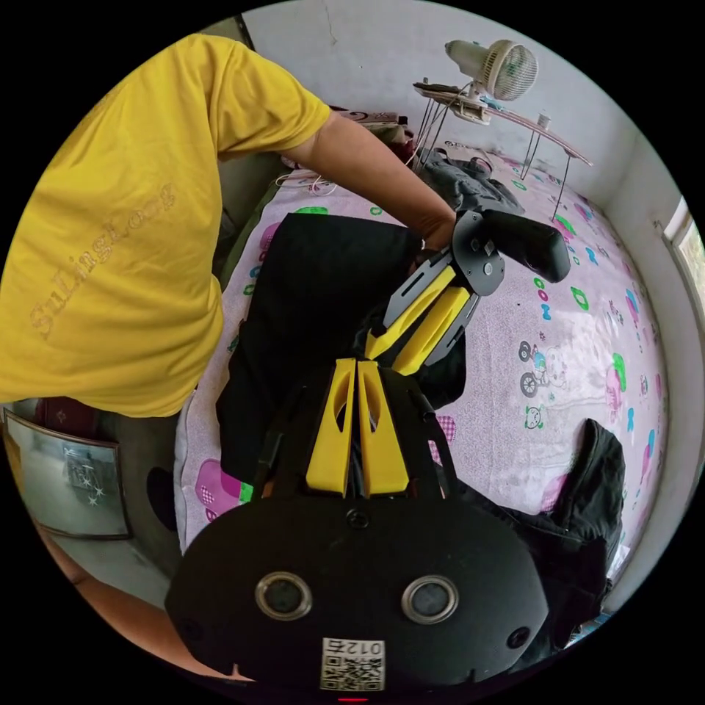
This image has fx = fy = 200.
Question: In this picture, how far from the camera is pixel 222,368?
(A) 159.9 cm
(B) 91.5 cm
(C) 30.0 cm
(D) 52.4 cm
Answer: D

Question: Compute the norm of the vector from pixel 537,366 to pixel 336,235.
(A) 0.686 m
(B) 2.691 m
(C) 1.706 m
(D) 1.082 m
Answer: A

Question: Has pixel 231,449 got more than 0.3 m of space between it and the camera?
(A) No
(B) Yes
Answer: B

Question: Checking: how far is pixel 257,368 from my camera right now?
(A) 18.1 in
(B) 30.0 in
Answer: A

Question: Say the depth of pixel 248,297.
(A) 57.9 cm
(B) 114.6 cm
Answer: A

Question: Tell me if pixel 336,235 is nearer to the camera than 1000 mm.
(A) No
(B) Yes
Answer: B

